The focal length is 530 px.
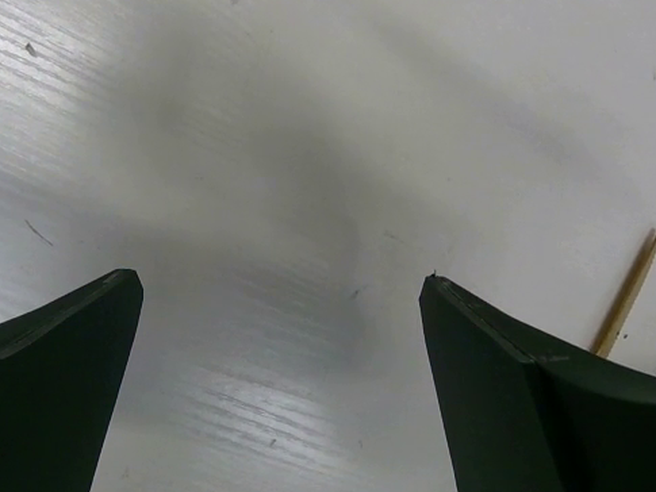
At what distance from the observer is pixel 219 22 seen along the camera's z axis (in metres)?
0.167

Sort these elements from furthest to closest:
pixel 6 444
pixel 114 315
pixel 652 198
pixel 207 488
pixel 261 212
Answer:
pixel 652 198, pixel 207 488, pixel 261 212, pixel 114 315, pixel 6 444

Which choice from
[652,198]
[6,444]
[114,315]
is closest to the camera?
[6,444]

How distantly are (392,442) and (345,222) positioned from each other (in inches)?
4.07

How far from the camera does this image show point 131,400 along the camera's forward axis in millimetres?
191

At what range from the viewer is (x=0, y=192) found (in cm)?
15.9

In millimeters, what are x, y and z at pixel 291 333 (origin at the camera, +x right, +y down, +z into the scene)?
(-14, 33, 206)

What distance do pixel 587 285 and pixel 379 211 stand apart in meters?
0.115

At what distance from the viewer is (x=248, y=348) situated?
0.201m

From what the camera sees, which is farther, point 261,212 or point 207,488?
point 207,488

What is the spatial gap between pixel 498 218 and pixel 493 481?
0.141 metres

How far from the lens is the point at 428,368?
23.2 centimetres

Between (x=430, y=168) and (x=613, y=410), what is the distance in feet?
0.498

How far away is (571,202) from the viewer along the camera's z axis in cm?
23.5

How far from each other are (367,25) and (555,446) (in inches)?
5.96

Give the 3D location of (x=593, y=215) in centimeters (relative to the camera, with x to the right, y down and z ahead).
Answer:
(11.8, -1.4, 24.1)

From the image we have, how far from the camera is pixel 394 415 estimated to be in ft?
0.764

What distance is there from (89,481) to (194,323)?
77 millimetres

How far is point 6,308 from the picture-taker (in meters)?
0.168

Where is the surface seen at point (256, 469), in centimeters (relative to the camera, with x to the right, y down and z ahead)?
(-2.9, 9.0, 21.6)

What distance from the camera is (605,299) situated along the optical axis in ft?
0.844

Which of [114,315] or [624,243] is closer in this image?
[114,315]
